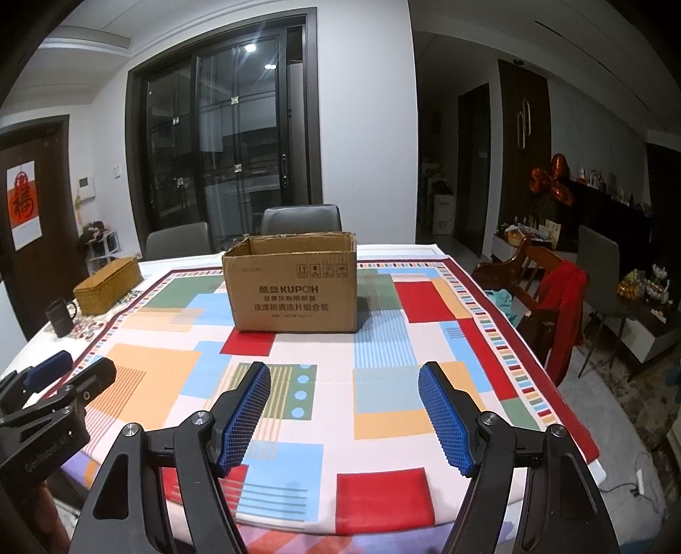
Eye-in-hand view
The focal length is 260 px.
> Does the spot at pixel (337, 284) or the spot at pixel (490, 277) sit farther from the camera?
the spot at pixel (490, 277)
> Report the depth difference of the spot at pixel (278, 97) with respect to the red garment at (566, 298). [cm]
75.6 cm
> Find the distance between the red garment at (566, 298) and the spot at pixel (278, 97). [cm]
179.2 cm
> Camera-to-spot at pixel (435, 373) range, in cm?
10.4 cm
> The spot at pixel (536, 226) — depth, in cm?
213.2 cm
> I'd like the distance from the camera to the spot at pixel (210, 435). [cm]
6.8 cm
